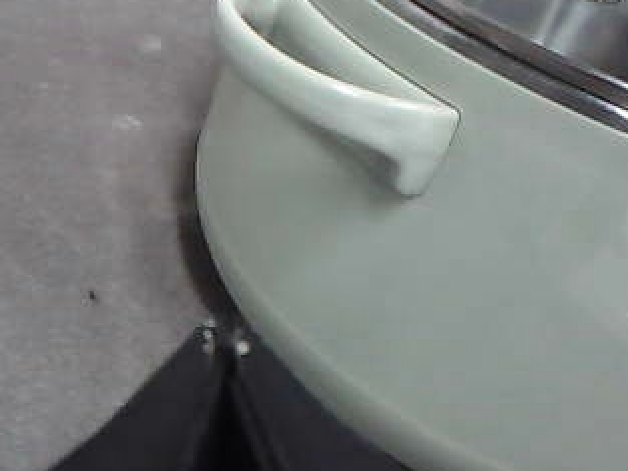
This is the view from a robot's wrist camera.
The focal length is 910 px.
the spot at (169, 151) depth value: 39.1 centimeters
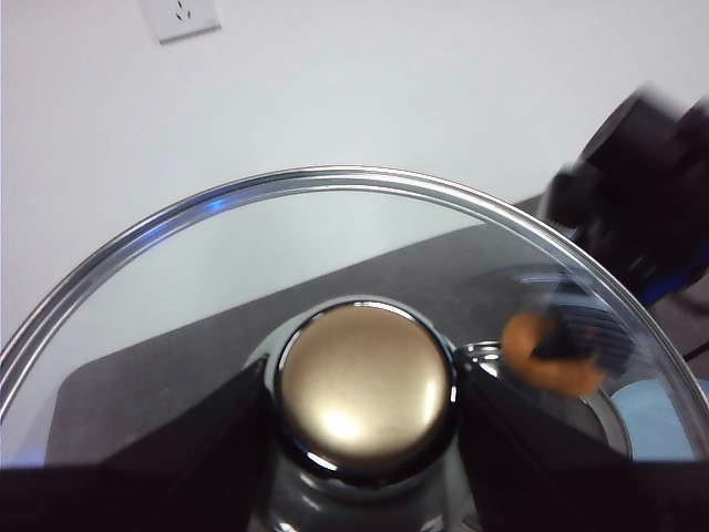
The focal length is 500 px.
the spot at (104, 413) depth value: 79.3 centimeters
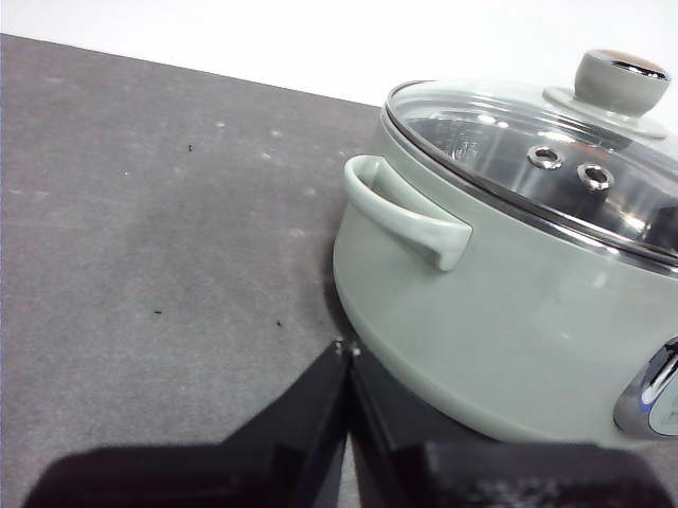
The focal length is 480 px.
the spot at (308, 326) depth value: 31.9 centimeters
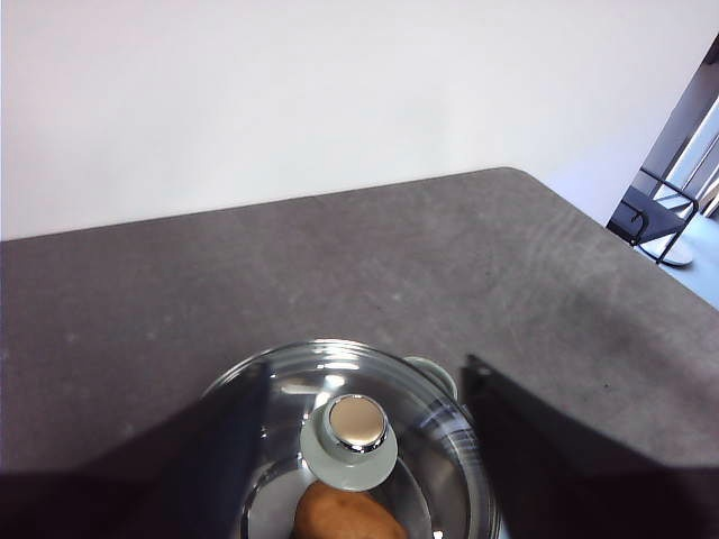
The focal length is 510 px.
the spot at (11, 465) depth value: 46.8 centimeters
